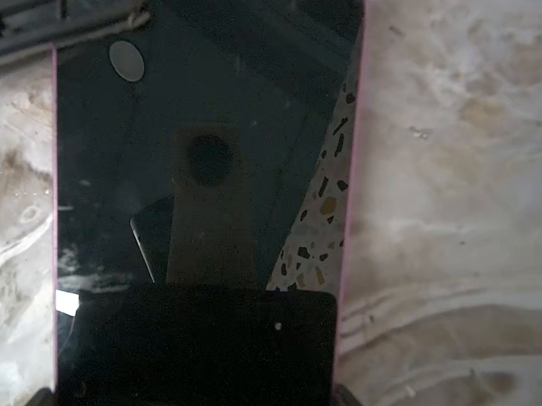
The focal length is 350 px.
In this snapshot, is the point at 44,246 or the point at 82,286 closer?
the point at 82,286

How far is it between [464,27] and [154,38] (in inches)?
3.14

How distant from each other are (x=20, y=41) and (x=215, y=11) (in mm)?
48

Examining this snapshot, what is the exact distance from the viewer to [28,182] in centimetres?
11.2

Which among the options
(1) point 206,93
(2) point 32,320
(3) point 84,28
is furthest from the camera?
(2) point 32,320

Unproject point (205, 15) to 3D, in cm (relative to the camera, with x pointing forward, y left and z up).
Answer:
(9.0, 1.7, 4.6)

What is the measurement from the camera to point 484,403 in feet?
0.332

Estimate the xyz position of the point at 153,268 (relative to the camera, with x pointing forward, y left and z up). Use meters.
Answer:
(0.091, 0.032, -0.017)

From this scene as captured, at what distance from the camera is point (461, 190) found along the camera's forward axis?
0.337ft

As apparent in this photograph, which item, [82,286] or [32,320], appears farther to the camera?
[32,320]

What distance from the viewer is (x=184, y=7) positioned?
0.291 feet

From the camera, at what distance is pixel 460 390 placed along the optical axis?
0.333ft

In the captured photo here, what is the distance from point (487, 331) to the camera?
10.1 cm

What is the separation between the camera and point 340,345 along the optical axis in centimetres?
10.4

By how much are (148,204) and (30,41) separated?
44 millimetres

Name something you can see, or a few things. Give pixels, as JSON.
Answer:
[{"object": "phone", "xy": [207, 139]}]

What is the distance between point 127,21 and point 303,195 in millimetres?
58

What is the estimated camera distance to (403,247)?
0.103 m
